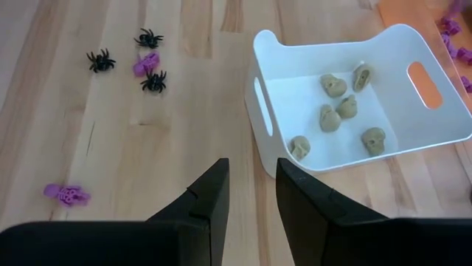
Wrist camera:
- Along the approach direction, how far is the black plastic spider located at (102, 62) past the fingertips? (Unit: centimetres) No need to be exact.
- around 18 centimetres
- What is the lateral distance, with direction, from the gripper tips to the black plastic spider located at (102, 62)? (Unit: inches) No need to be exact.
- 6 inches left
